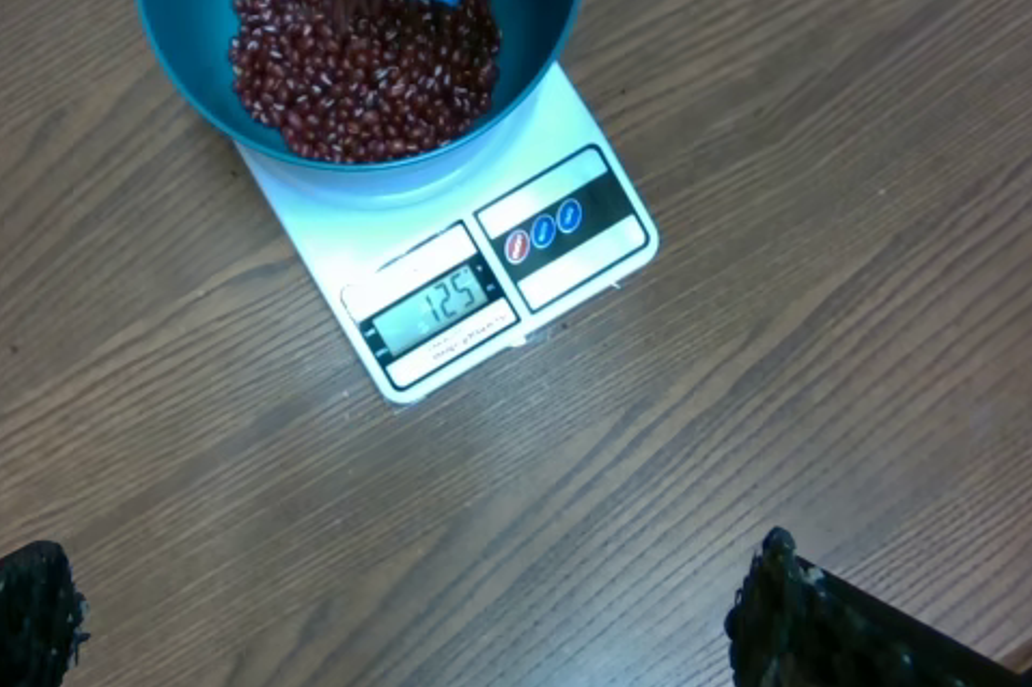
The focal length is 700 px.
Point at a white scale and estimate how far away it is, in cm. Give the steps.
Location: (457, 246)
Edges: (318, 283), (594, 123)
Apparent size = √((594 - 318)² + (283 - 123)²) = 319 px
True size ≈ 15.2 cm
Depth = focal length · true size / apparent size = 700 · 15.2 / 319 = 33.4 cm
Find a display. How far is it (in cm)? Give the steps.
Location: (453, 298)
Edges: (383, 337), (478, 282)
Apparent size = √((478 - 383)² + (337 - 282)²) = 110 px
True size ≈ 5.2 cm
Depth = focal length · true size / apparent size = 700 · 5.2 / 110 = 33.1 cm
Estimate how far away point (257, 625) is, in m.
0.338
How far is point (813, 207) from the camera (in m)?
0.351
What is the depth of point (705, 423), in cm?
34.3
